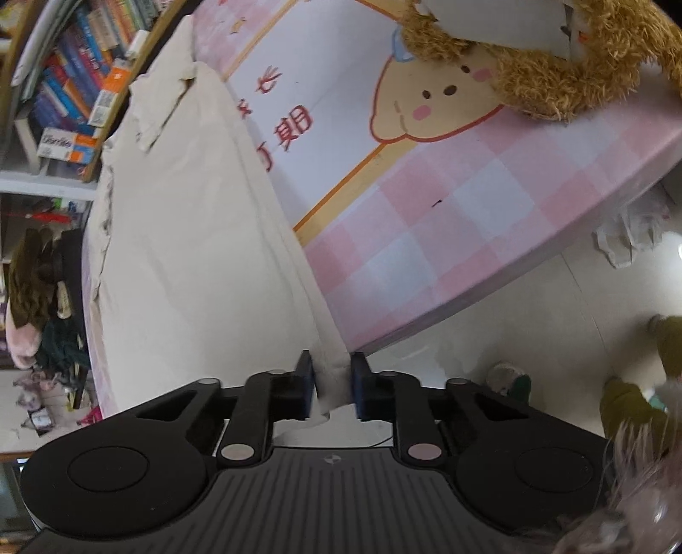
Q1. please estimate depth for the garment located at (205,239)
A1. 0.234 meters, roughly.

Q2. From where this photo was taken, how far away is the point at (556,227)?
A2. It's about 0.097 meters away.

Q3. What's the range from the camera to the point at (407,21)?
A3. About 0.105 meters.

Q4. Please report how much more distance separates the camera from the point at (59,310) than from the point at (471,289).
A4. By about 0.525 meters.

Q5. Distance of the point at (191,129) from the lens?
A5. I'd say 0.271 meters.

